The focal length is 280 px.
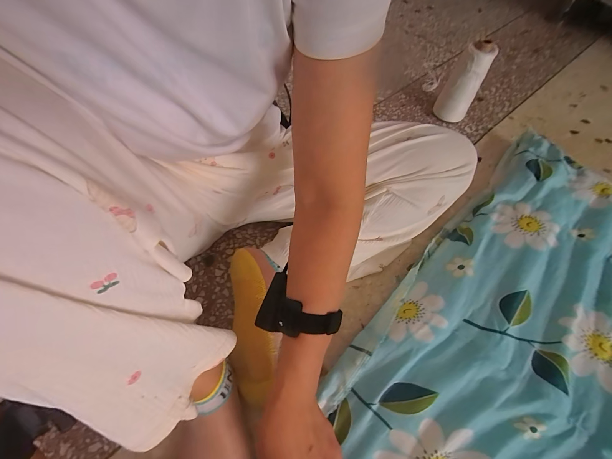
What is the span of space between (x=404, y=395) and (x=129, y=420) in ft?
1.016

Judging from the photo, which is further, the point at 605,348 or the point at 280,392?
the point at 605,348

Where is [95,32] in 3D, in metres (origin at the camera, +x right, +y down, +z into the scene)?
(-0.113, -0.106, 0.149)

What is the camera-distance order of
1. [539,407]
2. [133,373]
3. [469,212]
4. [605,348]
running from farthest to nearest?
[469,212], [605,348], [539,407], [133,373]

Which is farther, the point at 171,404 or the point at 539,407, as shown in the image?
the point at 539,407

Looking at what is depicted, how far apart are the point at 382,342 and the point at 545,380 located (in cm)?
21.8

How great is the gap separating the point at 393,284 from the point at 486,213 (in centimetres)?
21.8

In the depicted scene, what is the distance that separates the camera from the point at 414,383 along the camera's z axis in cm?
36.7

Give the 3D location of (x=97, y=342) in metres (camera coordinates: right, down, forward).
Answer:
(-0.132, 0.072, 0.175)

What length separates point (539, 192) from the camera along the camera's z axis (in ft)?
1.756

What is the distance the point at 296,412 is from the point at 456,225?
1.447 ft

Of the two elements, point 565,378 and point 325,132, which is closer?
point 325,132

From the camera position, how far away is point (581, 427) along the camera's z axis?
35.0 centimetres

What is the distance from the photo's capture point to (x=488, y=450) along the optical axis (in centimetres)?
32.6

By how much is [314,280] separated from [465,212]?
0.429 metres

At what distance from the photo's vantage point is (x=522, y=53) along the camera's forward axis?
84.8 centimetres

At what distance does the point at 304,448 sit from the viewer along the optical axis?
28.3cm

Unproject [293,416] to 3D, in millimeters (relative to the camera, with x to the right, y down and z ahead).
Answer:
(-13, 189, 278)

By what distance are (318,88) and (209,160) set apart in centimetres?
17.6

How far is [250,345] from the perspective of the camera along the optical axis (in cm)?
38.2

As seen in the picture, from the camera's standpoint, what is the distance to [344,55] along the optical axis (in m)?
0.191

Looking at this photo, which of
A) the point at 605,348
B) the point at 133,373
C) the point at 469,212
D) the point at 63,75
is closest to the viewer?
the point at 63,75

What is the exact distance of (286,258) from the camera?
0.431m
